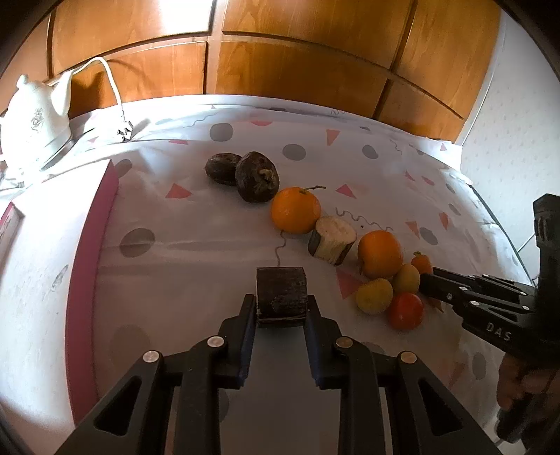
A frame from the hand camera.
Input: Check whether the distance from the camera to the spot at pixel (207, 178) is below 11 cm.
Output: No.
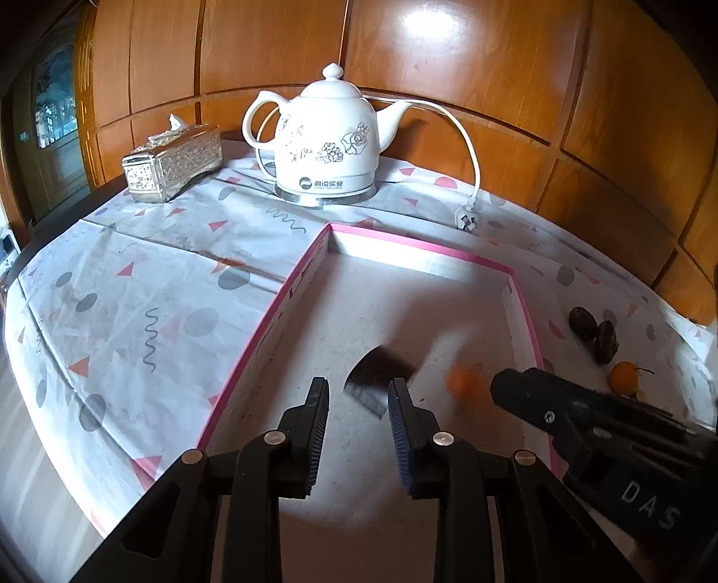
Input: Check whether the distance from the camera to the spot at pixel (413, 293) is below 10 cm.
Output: No.
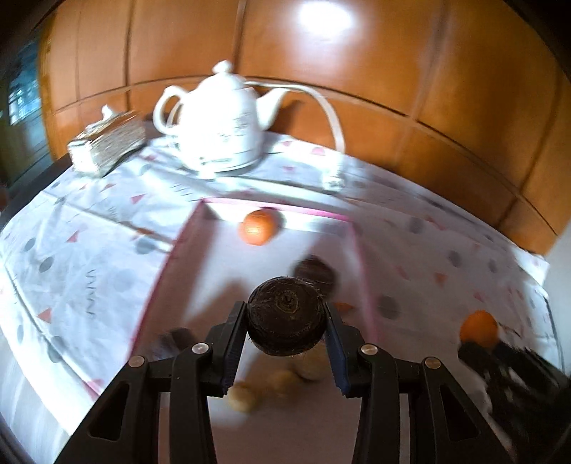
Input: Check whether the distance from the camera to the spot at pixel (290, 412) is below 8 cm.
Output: No.
